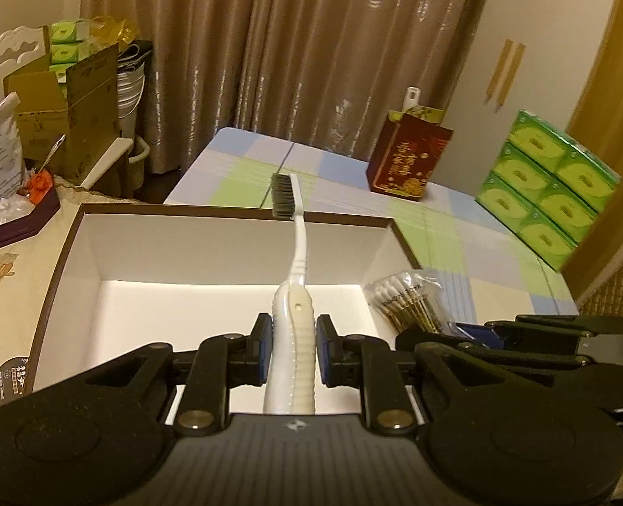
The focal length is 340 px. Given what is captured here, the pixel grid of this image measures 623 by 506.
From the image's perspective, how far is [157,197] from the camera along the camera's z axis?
5.086 ft

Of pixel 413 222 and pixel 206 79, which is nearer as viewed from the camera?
pixel 413 222

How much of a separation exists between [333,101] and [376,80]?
23.4 cm

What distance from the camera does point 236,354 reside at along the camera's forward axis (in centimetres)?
10.0

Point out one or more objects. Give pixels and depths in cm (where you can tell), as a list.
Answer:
- swab packet [407, 300]: 19.9 cm
- red gift bag [407, 159]: 57.8 cm
- white toothbrush [298, 241]

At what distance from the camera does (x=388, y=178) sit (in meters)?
0.61

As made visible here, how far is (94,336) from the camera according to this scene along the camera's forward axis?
300 millimetres

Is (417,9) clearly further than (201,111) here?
No

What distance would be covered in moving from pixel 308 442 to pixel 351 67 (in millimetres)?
1540

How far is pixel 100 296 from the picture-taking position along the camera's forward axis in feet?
1.10

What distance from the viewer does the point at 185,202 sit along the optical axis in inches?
19.20

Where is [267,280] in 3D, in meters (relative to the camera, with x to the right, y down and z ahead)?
(-0.053, 0.033, 0.408)

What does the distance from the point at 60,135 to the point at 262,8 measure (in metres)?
0.91

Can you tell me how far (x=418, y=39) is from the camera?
1175 mm

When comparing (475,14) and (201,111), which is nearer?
(475,14)

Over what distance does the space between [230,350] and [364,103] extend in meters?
1.51

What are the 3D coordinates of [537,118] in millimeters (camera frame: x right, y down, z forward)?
(473, -271, 547)

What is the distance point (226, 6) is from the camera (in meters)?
1.10
